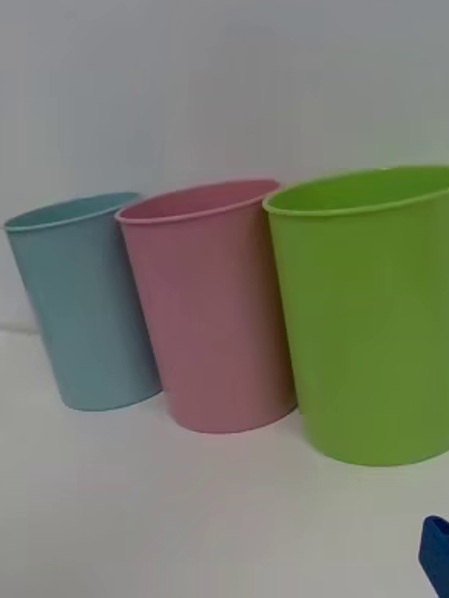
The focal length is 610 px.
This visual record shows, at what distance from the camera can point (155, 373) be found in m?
0.699

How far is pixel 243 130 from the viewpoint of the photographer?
1.996ft

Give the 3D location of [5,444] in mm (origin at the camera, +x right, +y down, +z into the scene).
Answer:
(-242, 161, 646)

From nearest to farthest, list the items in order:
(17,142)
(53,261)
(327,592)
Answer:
(327,592) → (53,261) → (17,142)

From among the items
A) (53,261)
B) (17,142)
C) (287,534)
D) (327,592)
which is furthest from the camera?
(17,142)

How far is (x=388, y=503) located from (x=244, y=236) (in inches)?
9.53

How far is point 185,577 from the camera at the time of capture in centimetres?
42.1

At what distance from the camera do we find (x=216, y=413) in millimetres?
588

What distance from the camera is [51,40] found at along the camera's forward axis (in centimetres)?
69.0

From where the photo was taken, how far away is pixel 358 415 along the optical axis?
0.490 meters

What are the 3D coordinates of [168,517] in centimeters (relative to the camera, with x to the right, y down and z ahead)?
(-4.6, 18.2, 48.8)

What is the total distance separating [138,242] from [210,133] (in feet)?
0.519

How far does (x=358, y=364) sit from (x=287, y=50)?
27.9 centimetres

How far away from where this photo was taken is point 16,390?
0.777m

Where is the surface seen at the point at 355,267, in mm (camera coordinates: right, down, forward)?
(91, -21, 435)

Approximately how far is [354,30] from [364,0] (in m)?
0.022

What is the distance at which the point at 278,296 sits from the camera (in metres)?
0.554

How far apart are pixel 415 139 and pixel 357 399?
0.718 feet

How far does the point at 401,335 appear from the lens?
452 millimetres

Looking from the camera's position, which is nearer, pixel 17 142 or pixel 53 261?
pixel 53 261

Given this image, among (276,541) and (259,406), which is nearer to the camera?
(276,541)

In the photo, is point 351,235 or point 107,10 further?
point 107,10

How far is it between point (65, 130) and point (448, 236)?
0.483 m
